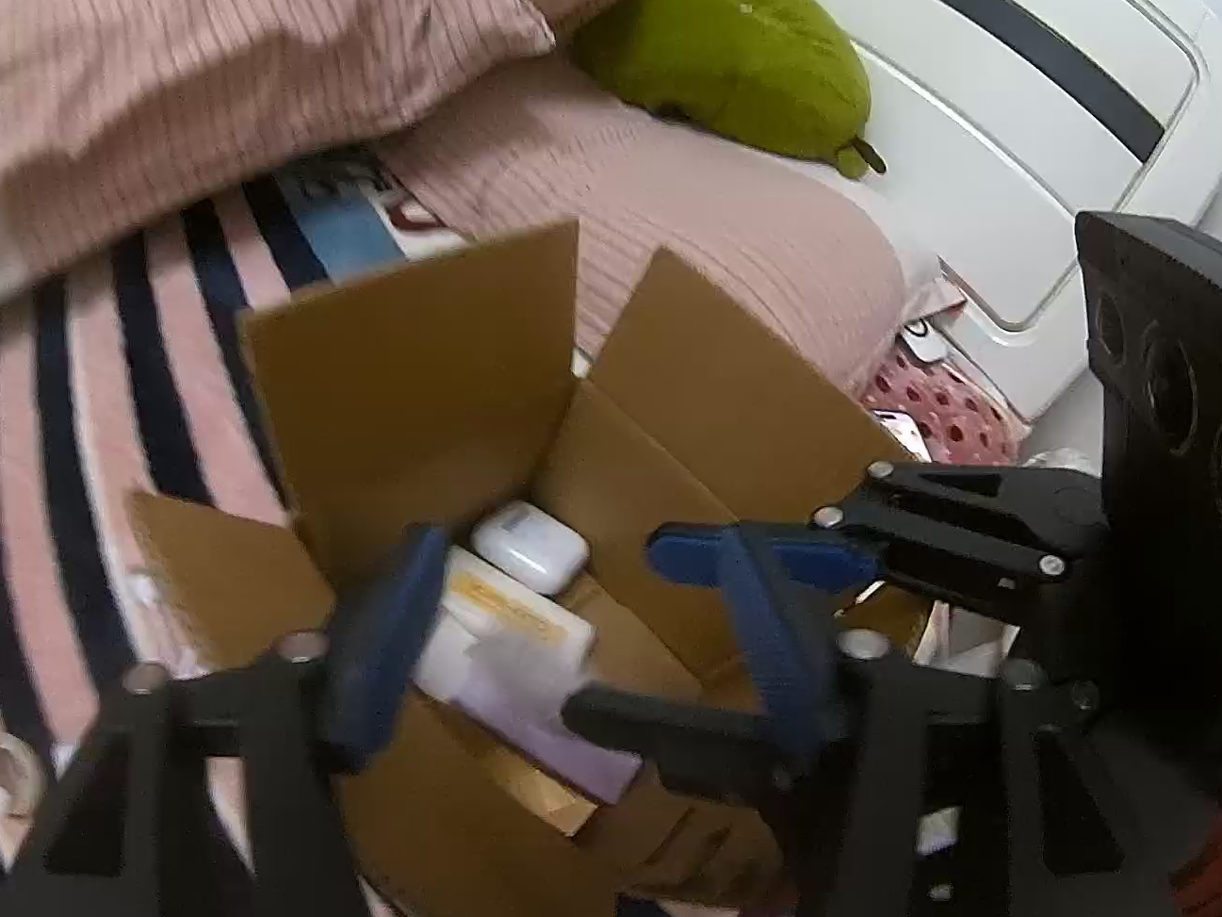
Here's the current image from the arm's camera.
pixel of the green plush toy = <727, 45>
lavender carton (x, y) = <548, 734>
